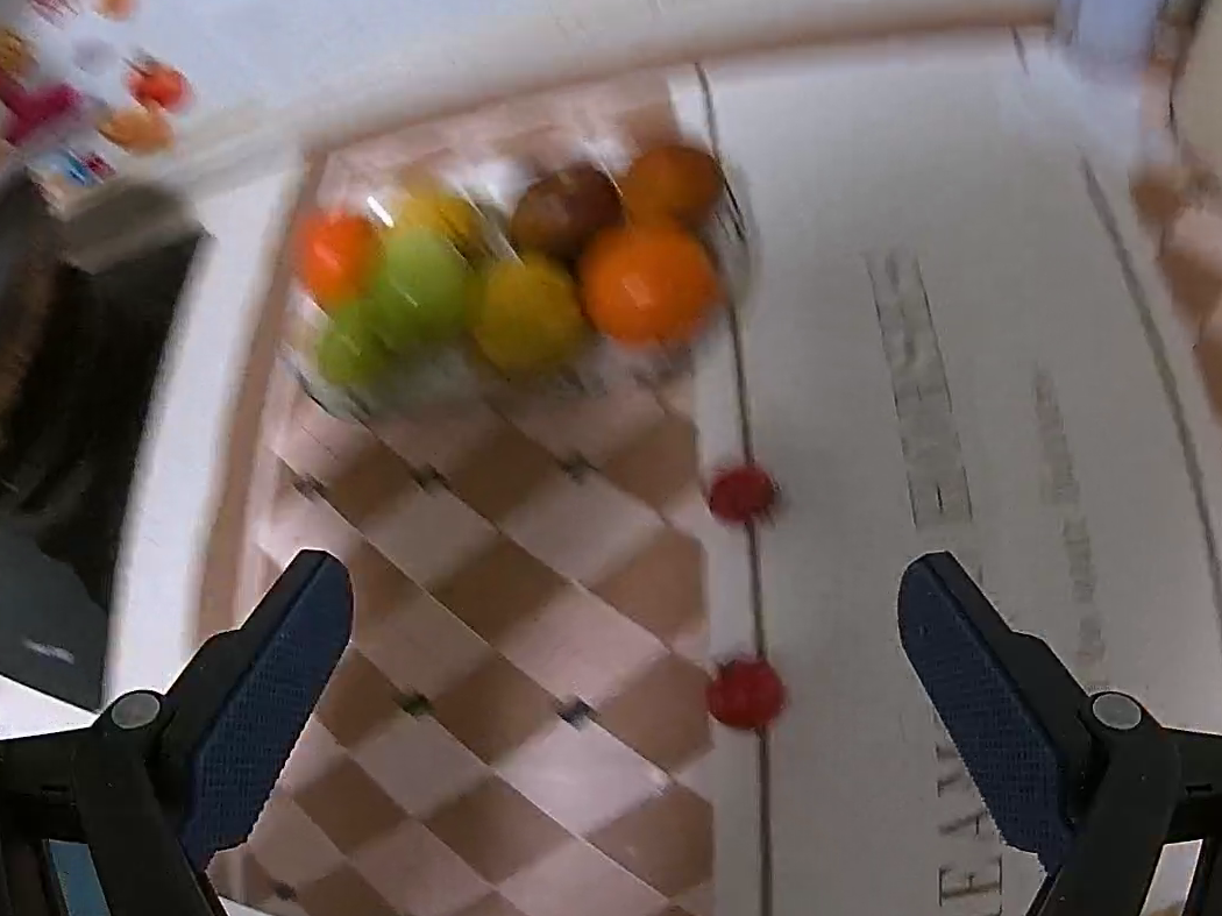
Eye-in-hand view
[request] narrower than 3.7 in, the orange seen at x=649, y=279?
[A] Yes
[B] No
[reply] A
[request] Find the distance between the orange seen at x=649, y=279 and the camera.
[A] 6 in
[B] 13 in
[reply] B
